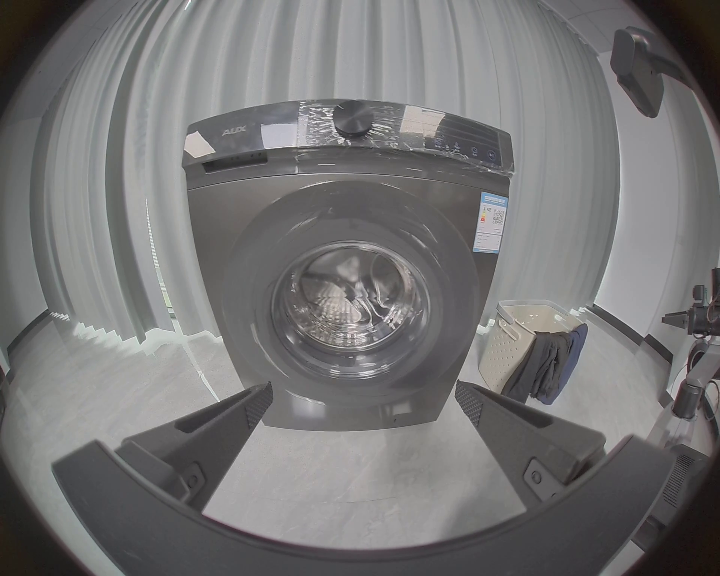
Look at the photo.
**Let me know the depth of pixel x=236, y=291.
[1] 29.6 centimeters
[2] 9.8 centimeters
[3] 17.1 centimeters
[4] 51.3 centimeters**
1

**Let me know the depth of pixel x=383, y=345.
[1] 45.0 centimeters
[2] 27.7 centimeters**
1

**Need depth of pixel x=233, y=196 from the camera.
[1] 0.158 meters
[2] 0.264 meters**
2

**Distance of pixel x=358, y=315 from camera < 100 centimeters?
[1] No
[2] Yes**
2

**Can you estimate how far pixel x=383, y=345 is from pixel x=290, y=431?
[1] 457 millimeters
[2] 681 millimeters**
1

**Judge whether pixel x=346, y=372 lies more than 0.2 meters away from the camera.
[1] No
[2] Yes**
2

